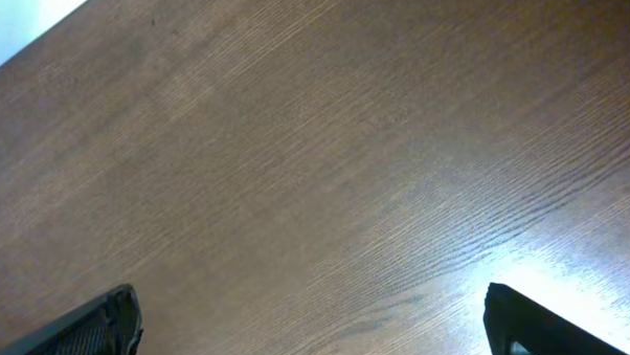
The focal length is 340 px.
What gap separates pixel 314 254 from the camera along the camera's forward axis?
1.067 feet

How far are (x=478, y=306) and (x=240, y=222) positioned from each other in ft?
0.785

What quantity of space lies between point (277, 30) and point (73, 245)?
0.966 ft

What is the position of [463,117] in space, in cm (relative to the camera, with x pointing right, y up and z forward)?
(13.6, 5.5, 31.7)

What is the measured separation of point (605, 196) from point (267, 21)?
1.149ft

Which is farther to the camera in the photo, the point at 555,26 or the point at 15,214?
the point at 15,214

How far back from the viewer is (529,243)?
0.318 meters

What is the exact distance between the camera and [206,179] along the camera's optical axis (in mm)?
326

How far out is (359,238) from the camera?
0.323m

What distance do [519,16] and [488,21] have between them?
0.028 m

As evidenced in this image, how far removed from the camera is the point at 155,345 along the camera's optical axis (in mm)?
333

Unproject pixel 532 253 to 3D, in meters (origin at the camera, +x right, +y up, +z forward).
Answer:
(0.201, -0.071, 0.319)

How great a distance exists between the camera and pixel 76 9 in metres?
0.324

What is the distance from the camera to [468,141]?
12.49 inches

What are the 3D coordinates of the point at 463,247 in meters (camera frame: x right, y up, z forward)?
(0.138, -0.066, 0.320)

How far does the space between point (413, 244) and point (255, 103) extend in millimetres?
200

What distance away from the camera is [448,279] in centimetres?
32.2

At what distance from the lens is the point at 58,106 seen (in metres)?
0.328

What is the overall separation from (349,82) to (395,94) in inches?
1.74
